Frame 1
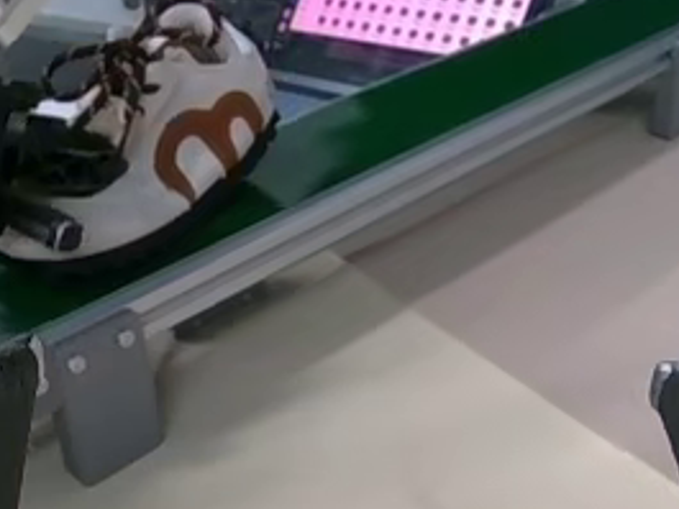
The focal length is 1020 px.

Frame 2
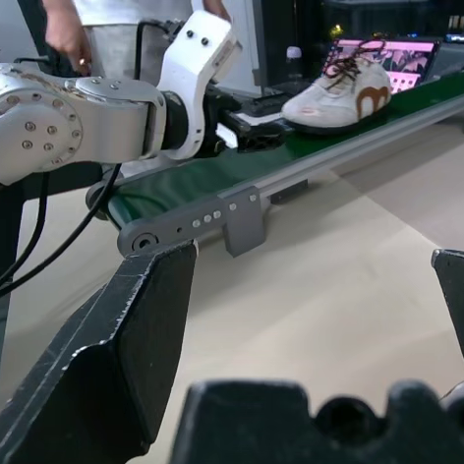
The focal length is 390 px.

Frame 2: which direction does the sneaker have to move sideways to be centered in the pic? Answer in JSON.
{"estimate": "left"}
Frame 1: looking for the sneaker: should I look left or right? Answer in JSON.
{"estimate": "left"}
